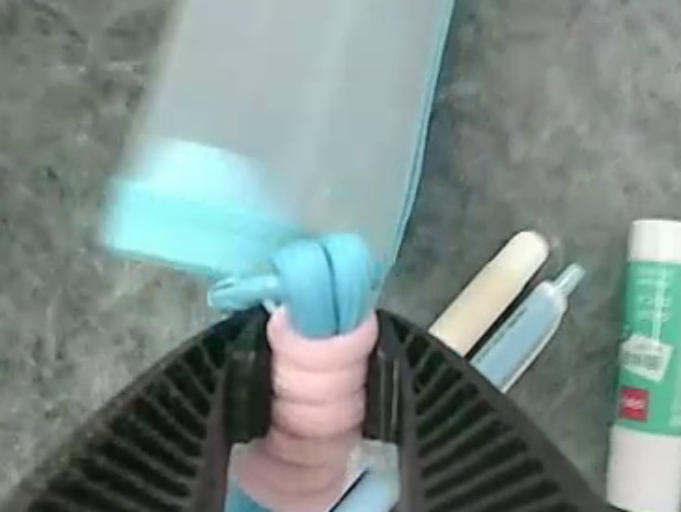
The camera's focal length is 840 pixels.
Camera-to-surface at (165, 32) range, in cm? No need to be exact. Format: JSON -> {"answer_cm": 23}
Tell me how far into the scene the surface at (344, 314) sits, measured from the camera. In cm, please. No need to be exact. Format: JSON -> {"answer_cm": 13}
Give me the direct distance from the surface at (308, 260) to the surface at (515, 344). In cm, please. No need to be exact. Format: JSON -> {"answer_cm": 12}
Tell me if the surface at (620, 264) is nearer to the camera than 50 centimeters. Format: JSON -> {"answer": true}
